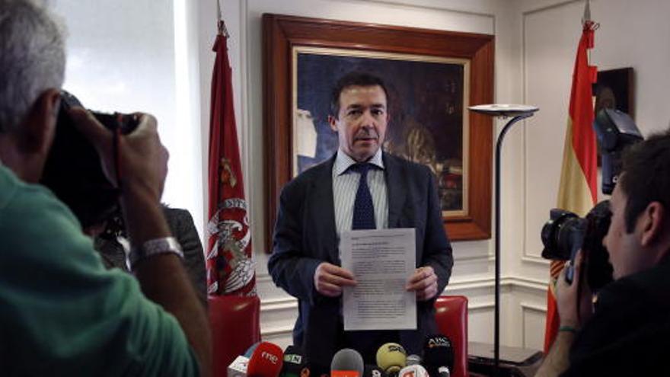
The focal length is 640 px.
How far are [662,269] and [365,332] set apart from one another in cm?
126

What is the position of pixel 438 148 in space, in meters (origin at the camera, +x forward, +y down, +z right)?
(3.99, -0.25, 0.65)

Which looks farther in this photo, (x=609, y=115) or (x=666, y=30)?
(x=666, y=30)

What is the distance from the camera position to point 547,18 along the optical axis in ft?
13.3

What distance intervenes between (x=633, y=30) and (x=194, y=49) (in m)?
2.38

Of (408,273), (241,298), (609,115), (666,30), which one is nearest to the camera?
(609,115)

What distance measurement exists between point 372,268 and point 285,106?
1615 millimetres

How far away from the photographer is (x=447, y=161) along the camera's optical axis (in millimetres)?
4027

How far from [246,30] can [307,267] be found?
1.70m

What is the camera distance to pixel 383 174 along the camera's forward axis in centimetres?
238

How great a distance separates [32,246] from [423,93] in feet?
11.5

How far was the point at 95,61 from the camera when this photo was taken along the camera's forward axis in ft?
10.5

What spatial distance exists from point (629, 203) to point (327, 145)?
2.47 m

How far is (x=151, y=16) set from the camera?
335 cm

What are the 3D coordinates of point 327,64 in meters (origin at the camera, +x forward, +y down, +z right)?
(3.61, -0.70, -0.04)

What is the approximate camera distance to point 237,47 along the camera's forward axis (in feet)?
11.1

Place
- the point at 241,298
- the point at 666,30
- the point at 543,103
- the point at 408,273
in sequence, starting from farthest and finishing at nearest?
the point at 543,103, the point at 666,30, the point at 241,298, the point at 408,273

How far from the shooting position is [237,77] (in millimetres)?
3377

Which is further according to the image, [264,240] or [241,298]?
[264,240]

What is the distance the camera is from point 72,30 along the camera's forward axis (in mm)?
3150

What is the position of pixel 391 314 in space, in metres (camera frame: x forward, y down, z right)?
(2.08, 0.41, 0.19)

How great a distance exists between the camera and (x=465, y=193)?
4.09 metres

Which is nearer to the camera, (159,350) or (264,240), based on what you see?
(159,350)
